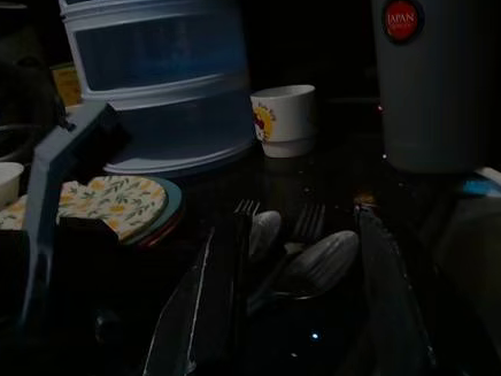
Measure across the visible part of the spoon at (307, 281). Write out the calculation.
Actual size ≈ 2.9 cm
Endpoints: (293, 261), (318, 296)
Size in pixels = √((318 - 293)² + (296 - 261)²) = 43 px
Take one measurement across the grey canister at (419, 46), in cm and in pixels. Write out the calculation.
Actual size ≈ 11.0 cm
Endpoints: (375, 50), (492, 40)
Size in pixels = √((492 - 375)² + (50 - 40)²) = 117 px
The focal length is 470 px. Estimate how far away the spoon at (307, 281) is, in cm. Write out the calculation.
Depth = focal length · actual size / size in pixels = 470 · 2.9 / 43 = 31.7 cm
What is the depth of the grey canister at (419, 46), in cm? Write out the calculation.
Depth = focal length · actual size / size in pixels = 470 · 11.0 / 117 = 44.2 cm
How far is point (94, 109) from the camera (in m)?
0.243
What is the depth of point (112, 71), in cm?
61.1
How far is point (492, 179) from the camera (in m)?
0.471
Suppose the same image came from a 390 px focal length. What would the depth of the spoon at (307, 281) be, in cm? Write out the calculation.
Depth = focal length · actual size / size in pixels = 390 · 2.9 / 43 = 26.3 cm
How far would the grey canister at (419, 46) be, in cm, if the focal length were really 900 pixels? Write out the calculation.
Depth = focal length · actual size / size in pixels = 900 · 11.0 / 117 = 84.6 cm
